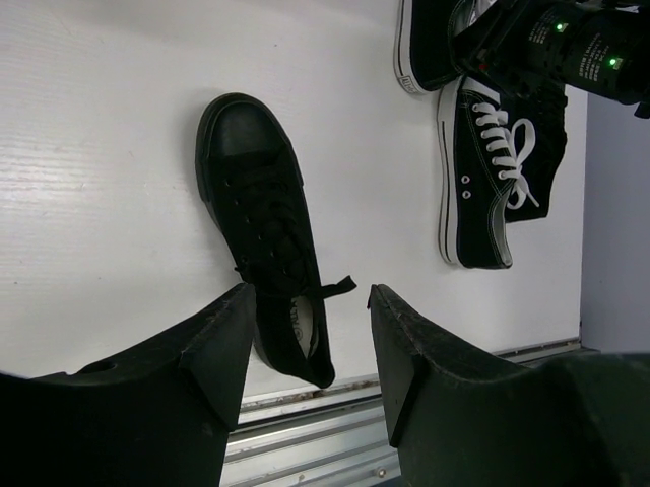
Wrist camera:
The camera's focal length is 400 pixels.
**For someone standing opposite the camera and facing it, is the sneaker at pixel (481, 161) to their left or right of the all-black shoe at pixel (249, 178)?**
left

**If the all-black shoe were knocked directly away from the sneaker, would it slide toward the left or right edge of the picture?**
left

